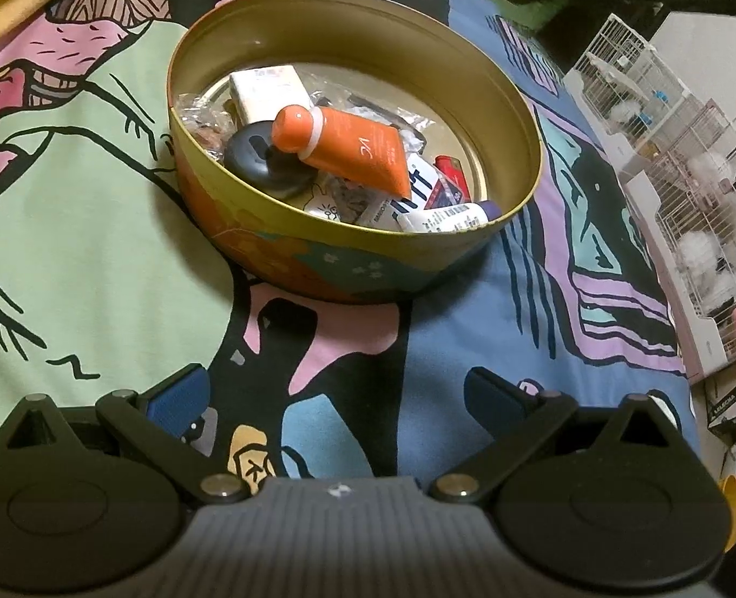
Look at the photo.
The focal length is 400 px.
**How far from the camera would you say the round tin at pixel (346, 263) is (centimeters)? Leave out the unit.**
21.3

**depth from camera for the printed bedspread at pixel (75, 198)
Answer in centimeters. Leave out the unit.**
20.5

**Is it more than 60 cm from the camera to the spot at pixel (374, 169)? True or false?**
false

**Given the spot at pixel (675, 251) and the spot at pixel (543, 366), return the one farther from the camera.**
spot at pixel (675, 251)

**For this image, determine the depth of the spot at pixel (456, 394). Answer in centimeters. Leave out the unit.**
25.2

